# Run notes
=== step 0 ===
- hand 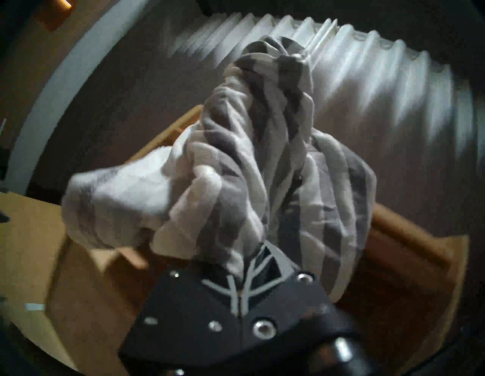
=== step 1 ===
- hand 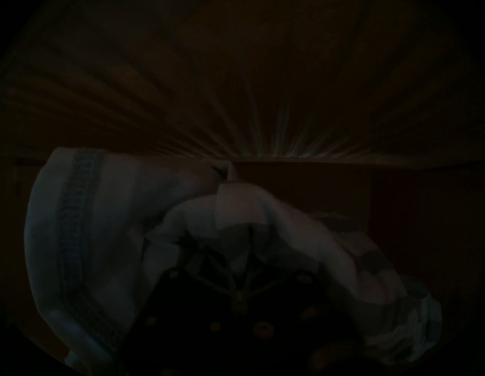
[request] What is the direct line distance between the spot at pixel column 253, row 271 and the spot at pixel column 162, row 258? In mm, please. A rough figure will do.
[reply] 44 mm.
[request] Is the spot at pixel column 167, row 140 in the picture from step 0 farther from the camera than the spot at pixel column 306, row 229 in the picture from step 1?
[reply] Yes.
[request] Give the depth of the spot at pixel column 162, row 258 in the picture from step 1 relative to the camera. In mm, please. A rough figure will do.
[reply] 86 mm.
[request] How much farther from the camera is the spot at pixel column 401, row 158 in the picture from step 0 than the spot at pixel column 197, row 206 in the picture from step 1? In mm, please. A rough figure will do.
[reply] 826 mm.
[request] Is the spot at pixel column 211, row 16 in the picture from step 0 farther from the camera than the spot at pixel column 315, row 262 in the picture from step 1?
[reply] Yes.
